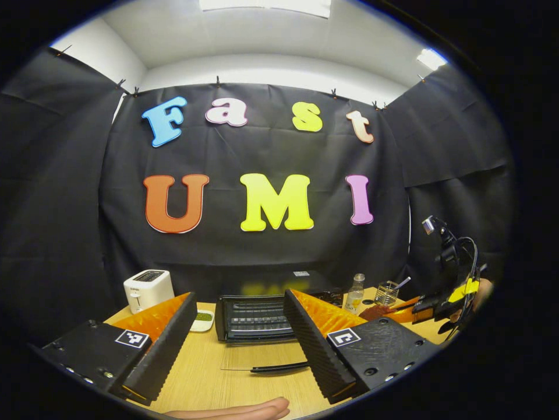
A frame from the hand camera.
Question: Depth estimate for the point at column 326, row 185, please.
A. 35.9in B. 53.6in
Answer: A

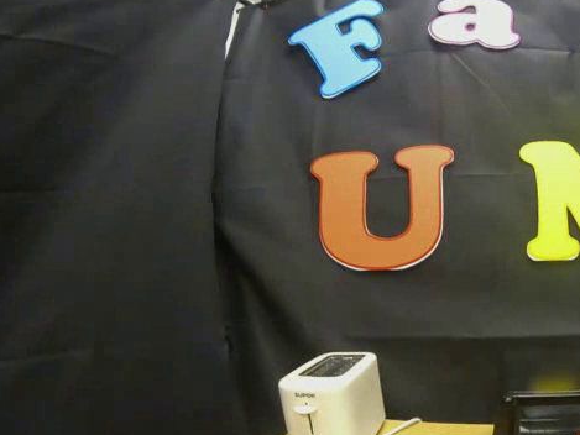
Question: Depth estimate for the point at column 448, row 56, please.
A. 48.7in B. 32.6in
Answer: B

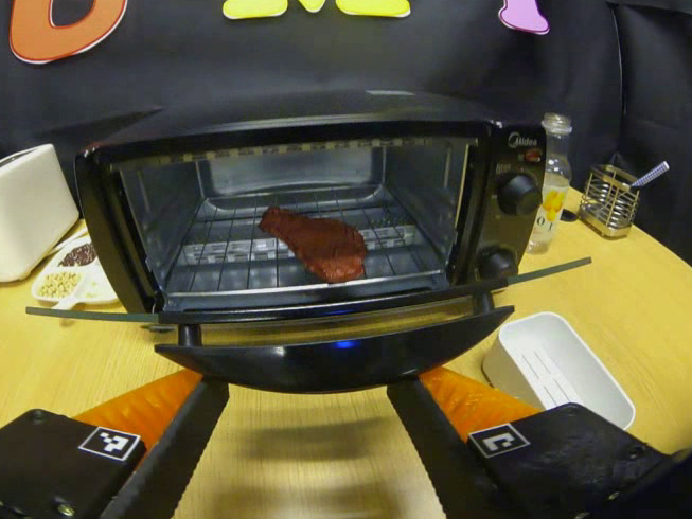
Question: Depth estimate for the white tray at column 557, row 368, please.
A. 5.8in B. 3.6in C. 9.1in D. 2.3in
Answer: C

